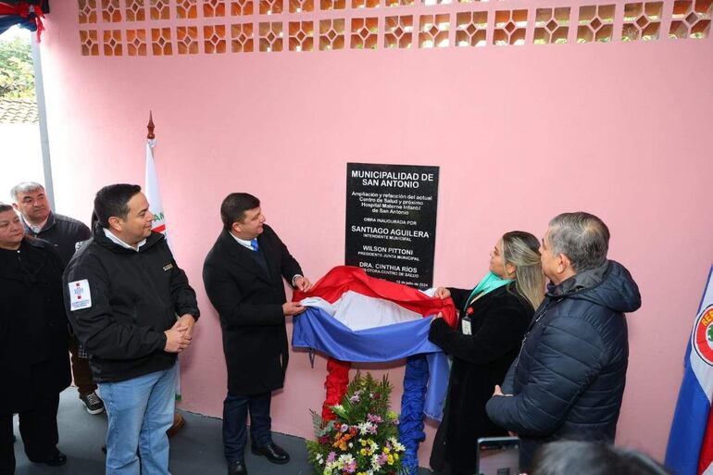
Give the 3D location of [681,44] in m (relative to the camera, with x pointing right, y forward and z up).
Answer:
(1.54, 2.22, 0.91)

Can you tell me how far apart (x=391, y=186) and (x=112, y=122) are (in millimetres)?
2142

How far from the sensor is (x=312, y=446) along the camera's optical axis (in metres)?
2.79

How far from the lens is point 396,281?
2924mm

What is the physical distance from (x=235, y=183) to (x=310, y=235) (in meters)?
0.64

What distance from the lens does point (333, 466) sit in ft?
8.50

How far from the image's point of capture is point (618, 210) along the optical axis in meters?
2.43

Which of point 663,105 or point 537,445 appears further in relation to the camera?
point 663,105

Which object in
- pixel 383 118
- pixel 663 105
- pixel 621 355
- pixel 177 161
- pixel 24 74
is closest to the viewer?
pixel 621 355

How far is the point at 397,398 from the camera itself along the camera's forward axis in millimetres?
3043

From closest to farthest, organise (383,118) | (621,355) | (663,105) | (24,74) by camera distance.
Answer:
(621,355), (663,105), (383,118), (24,74)

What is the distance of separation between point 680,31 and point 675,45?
3.8 inches

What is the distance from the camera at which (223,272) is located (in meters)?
2.60

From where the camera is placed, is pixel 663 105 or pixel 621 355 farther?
pixel 663 105

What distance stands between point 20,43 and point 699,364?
5.14 m

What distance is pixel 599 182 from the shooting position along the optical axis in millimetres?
2430

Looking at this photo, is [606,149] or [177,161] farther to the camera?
[177,161]

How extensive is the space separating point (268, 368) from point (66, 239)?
1.70 m

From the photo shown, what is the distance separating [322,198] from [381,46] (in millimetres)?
972

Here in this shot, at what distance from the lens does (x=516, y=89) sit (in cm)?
249

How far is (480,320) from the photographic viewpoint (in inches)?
87.7

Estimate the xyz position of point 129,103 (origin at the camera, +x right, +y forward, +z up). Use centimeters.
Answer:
(-162, 334, 96)

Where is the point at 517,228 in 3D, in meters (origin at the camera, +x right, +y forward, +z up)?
(0.90, 2.61, 0.05)
